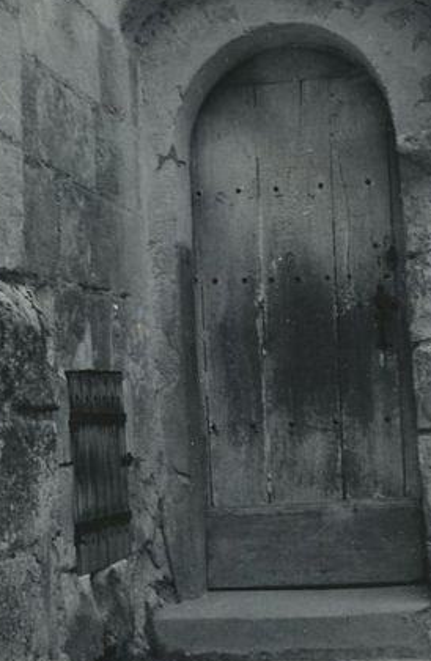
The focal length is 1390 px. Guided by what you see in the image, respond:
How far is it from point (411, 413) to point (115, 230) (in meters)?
1.22

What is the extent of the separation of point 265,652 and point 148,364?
1035 mm

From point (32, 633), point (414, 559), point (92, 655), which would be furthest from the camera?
point (414, 559)

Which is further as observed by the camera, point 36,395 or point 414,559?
point 414,559

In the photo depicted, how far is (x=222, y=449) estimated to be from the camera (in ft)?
16.4

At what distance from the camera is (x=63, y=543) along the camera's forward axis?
392cm

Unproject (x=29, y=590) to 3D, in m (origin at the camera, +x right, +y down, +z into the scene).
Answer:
(-0.43, 0.60, 3.27)

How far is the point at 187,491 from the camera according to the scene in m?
4.86

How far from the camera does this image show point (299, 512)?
4899 mm

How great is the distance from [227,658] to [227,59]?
2.09m

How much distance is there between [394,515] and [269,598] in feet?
1.68

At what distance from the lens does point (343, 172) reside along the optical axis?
197 inches

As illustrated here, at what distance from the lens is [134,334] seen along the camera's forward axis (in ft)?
15.4

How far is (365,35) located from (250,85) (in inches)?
20.6

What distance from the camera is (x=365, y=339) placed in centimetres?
493

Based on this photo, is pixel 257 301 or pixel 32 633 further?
pixel 257 301

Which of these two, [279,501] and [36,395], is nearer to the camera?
[36,395]

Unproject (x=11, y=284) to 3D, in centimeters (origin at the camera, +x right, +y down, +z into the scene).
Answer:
(-49, -11, 333)

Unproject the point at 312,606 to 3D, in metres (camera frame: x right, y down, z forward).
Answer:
(0.32, 0.92, 4.66)

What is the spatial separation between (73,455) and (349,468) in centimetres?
123

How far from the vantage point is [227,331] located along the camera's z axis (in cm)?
504

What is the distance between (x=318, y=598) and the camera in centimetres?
475

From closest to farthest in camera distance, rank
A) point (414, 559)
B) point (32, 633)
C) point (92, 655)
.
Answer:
point (32, 633), point (92, 655), point (414, 559)
